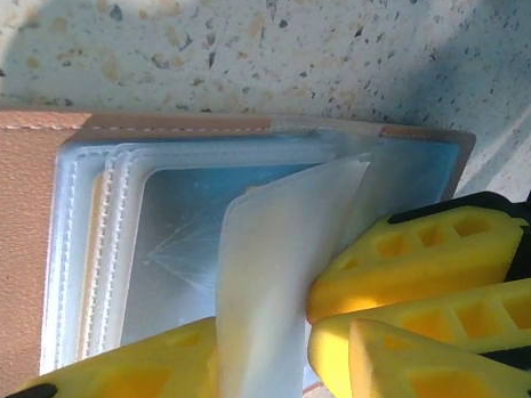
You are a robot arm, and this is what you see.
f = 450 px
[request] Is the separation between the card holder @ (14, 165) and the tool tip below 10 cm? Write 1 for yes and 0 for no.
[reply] 1
